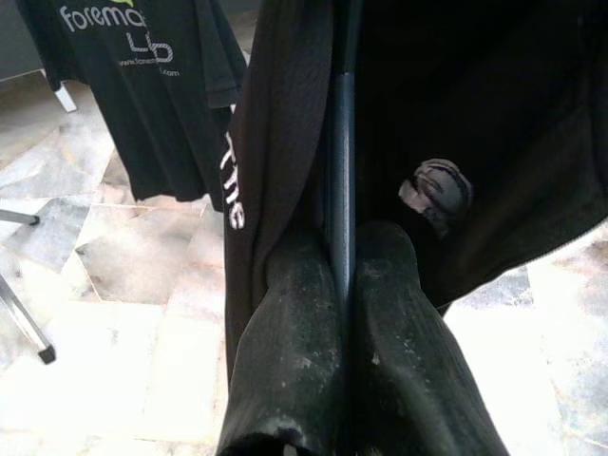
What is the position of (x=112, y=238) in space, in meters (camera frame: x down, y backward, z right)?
(0.024, -1.006, -0.507)

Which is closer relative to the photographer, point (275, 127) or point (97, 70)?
point (275, 127)

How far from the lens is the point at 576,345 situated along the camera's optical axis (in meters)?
0.802

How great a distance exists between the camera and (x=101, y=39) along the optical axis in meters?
0.616

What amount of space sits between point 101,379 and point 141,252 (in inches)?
12.46

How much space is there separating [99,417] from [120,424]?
0.153 ft

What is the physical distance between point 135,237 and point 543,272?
103.1 centimetres

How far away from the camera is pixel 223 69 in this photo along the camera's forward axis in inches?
21.68

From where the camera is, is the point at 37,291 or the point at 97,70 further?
the point at 37,291

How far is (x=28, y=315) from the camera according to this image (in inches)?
31.20

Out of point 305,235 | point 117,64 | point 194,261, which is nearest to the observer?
point 305,235

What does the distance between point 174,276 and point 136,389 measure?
264 mm

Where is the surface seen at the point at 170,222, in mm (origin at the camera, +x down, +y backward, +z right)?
(-20, -1034, -362)

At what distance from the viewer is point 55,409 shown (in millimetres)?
754

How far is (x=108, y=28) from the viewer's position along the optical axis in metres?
0.591

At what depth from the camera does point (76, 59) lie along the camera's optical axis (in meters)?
0.700

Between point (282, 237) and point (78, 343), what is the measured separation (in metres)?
0.930

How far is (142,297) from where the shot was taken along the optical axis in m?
0.898

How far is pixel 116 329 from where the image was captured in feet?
2.796

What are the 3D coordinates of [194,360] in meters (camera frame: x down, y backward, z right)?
(0.276, -0.804, -0.232)

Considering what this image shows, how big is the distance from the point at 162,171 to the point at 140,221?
0.193 meters

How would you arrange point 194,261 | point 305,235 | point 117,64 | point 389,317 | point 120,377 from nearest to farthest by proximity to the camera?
point 389,317 → point 305,235 → point 117,64 → point 120,377 → point 194,261
